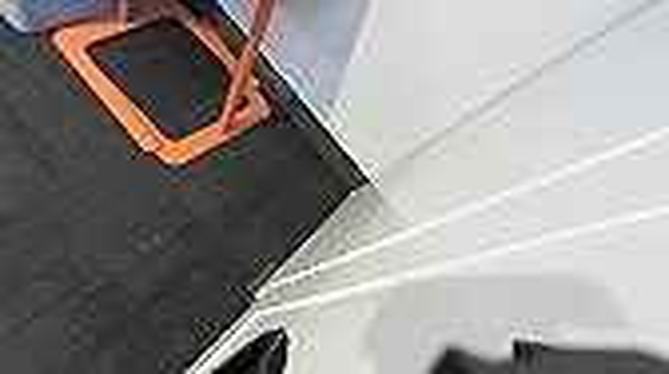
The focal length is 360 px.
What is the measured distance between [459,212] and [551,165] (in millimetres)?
114

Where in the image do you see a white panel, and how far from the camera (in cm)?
(519, 149), 49.0 cm

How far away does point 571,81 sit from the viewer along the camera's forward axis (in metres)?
0.564

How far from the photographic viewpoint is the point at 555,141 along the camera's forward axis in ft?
1.407

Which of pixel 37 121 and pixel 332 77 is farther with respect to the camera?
pixel 332 77

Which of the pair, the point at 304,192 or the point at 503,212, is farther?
the point at 304,192

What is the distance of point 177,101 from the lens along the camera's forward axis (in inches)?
41.42

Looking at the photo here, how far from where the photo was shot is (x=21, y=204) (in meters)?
0.782

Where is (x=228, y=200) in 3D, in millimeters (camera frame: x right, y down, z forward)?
(-293, 12, 1038)

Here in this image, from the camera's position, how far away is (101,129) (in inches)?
36.24

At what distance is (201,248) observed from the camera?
0.951m

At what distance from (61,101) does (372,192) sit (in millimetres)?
841

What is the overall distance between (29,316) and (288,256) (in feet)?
1.996

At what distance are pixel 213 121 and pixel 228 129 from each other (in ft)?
0.190

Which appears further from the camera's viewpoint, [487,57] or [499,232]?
[487,57]

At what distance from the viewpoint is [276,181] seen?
3.770 feet

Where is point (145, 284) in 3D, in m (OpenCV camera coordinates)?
(-0.444, 0.211, 0.855)

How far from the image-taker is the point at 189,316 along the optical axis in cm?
88.1
